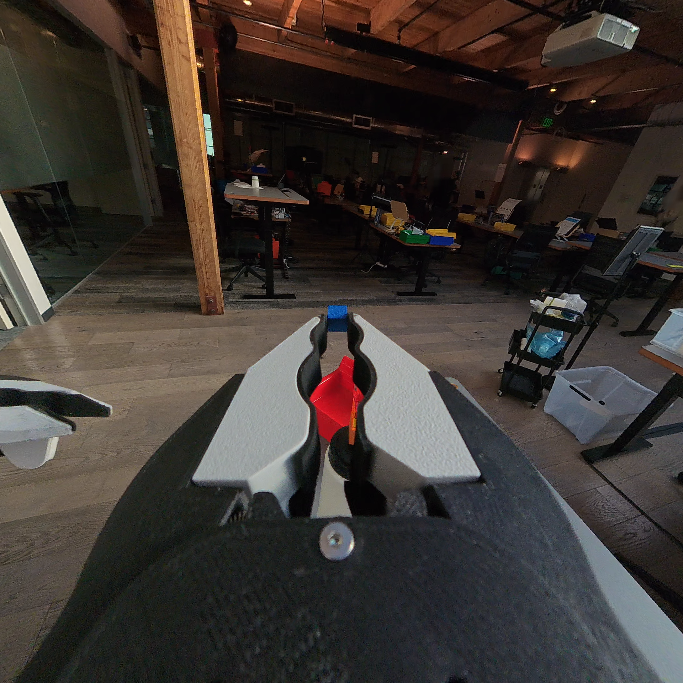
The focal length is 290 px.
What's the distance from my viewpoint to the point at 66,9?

2.95m

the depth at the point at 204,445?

0.07m

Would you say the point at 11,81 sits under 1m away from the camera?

no

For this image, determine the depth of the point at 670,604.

1.15m

